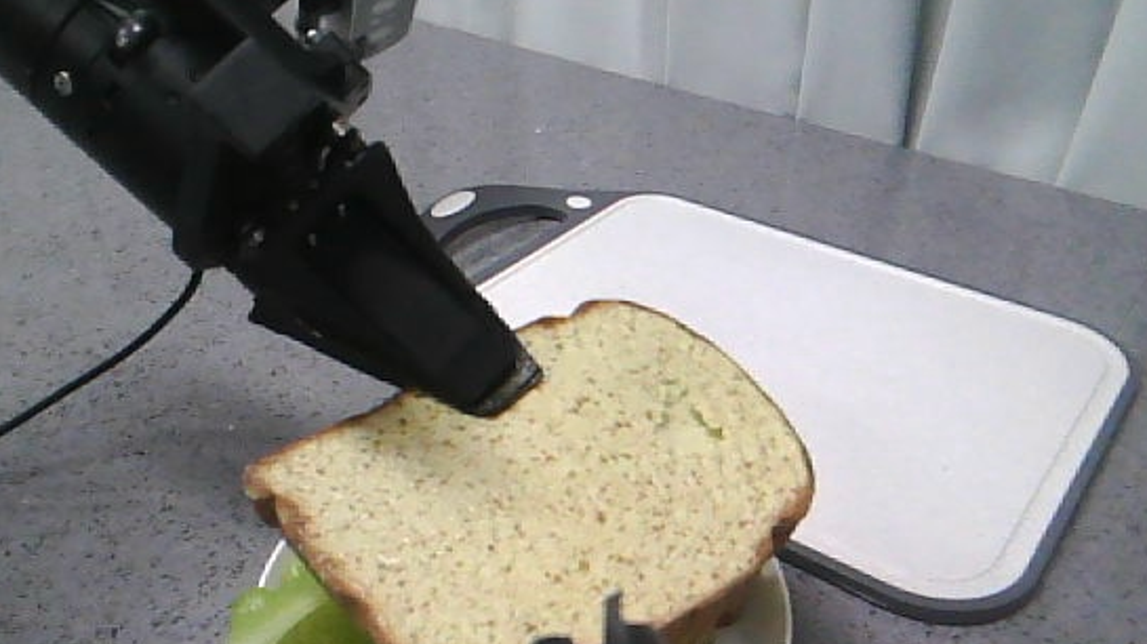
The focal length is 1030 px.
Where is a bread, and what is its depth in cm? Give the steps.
Position in the image: (642, 474)
Edges: (359, 619), (779, 411)
Apparent size = sqrt((779 - 359)^2 + (619 - 411)^2) = 469 px
Real size: about 13.6 cm
Depth = focal length * real size / apparent size = 1030 * 13.6 / 469 = 29.9 cm
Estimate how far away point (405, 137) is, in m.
0.727
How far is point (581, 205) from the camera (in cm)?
63.4
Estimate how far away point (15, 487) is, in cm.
42.6
